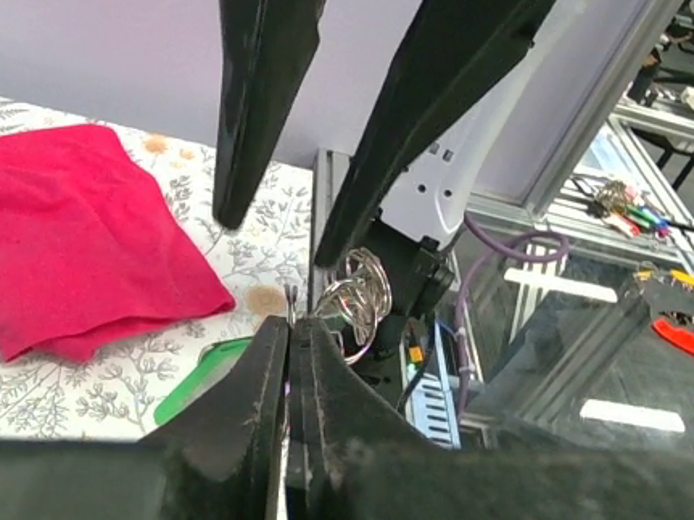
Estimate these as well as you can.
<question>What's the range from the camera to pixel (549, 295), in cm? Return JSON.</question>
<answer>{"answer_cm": 73.0}</answer>
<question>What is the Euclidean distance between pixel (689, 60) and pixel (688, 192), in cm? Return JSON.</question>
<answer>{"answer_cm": 223.4}</answer>
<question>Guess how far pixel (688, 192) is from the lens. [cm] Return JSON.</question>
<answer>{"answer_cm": 336.6}</answer>
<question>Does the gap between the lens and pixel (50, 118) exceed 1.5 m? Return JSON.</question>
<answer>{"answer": false}</answer>
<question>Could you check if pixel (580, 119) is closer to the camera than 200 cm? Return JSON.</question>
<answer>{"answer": true}</answer>
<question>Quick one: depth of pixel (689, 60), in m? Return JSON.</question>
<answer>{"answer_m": 1.388}</answer>
